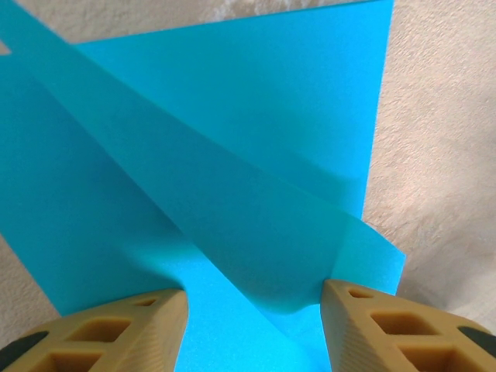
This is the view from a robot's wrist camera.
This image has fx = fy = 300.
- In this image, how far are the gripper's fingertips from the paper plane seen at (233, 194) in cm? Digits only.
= 3.5
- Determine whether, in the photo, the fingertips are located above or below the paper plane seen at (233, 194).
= below
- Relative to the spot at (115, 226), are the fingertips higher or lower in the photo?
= lower
